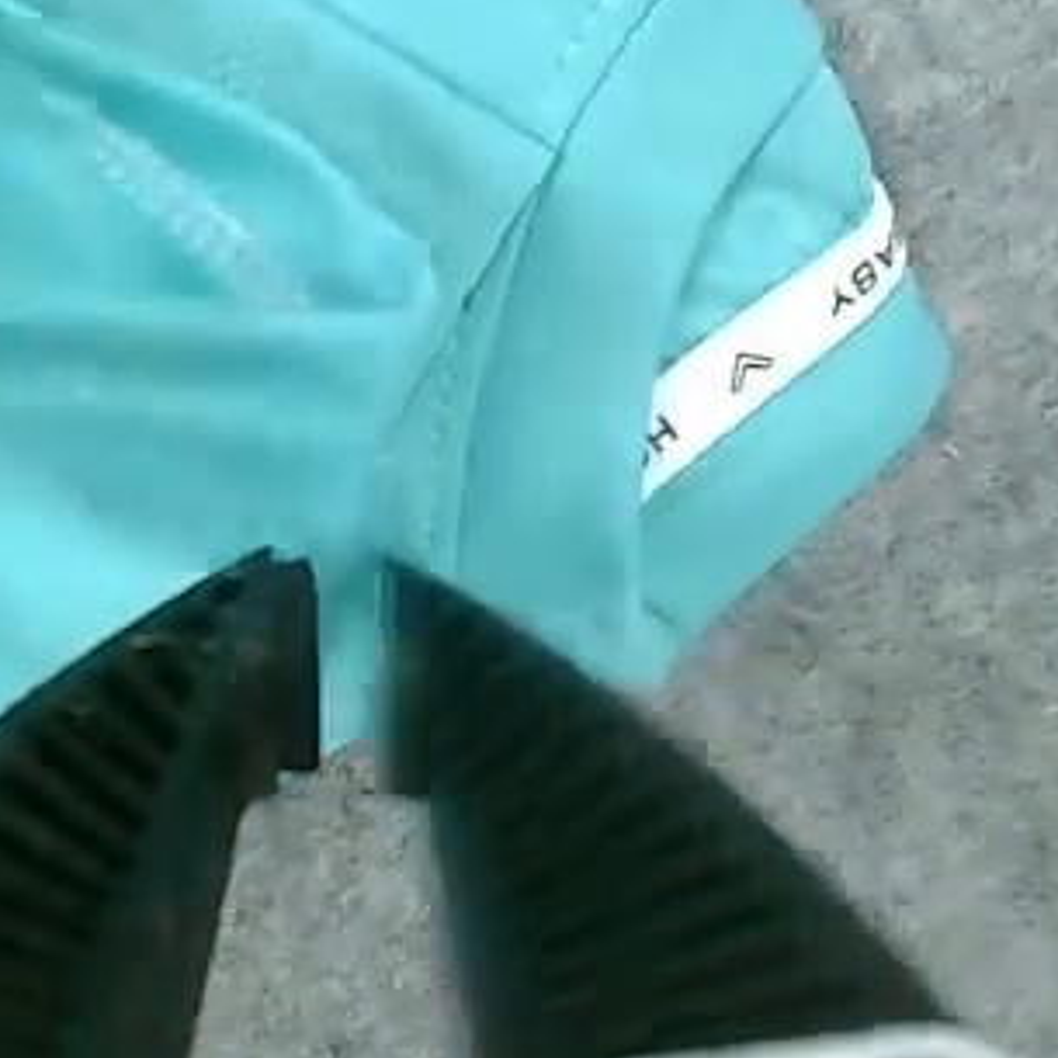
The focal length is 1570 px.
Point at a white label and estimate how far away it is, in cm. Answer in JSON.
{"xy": [771, 369], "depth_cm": 17.3}
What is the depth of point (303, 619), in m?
0.132
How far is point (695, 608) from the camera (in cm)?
17.6
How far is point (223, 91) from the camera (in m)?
0.156
